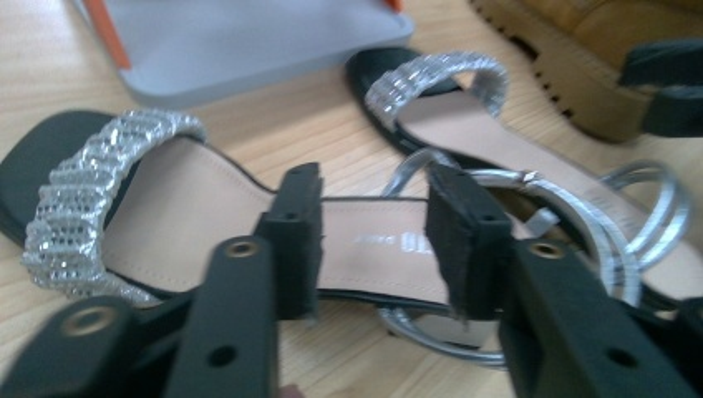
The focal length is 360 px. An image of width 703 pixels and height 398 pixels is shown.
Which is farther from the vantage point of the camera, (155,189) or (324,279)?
(155,189)

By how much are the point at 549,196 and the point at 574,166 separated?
41 mm

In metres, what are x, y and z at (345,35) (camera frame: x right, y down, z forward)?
(-0.005, -0.133, 0.293)

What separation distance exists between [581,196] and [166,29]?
0.924 ft

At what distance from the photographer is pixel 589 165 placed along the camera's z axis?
287 millimetres

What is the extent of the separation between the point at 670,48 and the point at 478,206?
0.644ft

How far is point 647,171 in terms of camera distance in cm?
19.0

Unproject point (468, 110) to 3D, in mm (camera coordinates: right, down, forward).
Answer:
(85, -65, 262)

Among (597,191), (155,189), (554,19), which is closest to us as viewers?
(155,189)

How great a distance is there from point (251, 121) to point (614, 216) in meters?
0.21

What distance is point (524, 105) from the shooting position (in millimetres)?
314

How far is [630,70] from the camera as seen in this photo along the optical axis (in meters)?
0.20

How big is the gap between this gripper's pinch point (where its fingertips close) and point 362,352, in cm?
8.7

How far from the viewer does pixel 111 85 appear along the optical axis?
0.22 m

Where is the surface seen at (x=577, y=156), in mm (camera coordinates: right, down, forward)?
(183, -34, 289)

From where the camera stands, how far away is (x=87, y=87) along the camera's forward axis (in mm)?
213

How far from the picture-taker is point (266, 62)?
25.0cm

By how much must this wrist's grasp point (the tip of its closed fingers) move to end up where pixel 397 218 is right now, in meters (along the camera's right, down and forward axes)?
(0.010, 0.006, 0.044)

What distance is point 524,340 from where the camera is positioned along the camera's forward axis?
72 millimetres

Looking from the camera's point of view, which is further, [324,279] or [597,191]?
[597,191]

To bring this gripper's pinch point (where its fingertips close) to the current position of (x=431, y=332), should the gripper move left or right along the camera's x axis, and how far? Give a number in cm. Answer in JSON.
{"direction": "right", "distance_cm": 2.3}

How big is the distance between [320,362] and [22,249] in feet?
0.46

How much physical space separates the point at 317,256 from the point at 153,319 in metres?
0.04

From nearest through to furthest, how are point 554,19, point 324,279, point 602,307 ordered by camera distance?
point 602,307 < point 324,279 < point 554,19

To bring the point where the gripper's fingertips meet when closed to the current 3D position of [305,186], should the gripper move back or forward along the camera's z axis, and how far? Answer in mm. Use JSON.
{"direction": "back", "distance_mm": 19}

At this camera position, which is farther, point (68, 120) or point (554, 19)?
point (554, 19)

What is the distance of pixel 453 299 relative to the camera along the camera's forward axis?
3.54 inches
